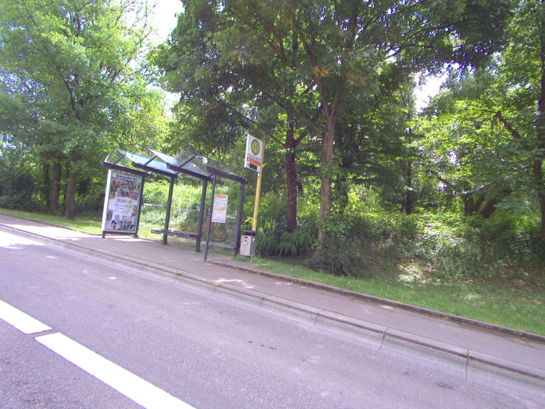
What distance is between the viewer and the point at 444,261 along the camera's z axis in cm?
1105

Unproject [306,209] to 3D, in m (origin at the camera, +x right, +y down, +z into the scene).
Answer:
(1.66, 0.26, 16.45)

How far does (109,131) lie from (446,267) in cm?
1484

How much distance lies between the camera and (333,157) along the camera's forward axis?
964 centimetres

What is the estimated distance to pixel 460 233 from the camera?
1269cm

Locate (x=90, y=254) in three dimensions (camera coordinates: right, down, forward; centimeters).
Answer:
(-442, 116, 809)

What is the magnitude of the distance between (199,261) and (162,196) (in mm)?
12176

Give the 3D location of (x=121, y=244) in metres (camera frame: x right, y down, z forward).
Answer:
(-4.55, 1.16, 10.05)

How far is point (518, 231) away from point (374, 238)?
4756 mm

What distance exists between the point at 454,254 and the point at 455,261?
0.64 metres

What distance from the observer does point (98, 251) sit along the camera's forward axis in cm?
816

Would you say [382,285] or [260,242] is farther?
[260,242]

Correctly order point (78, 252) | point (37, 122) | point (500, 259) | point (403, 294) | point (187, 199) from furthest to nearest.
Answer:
1. point (187, 199)
2. point (37, 122)
3. point (500, 259)
4. point (78, 252)
5. point (403, 294)

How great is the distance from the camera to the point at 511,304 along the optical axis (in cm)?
814

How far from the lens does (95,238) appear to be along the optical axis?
1071cm

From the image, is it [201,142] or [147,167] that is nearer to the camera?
[147,167]

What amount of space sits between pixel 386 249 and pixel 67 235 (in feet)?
35.2

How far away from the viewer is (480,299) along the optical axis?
8.40 meters

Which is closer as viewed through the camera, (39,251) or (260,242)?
(39,251)

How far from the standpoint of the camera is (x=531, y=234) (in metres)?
11.8

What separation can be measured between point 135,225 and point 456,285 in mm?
10644

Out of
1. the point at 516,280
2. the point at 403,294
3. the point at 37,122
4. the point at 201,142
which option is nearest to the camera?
the point at 403,294

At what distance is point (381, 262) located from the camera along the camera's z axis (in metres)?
11.4
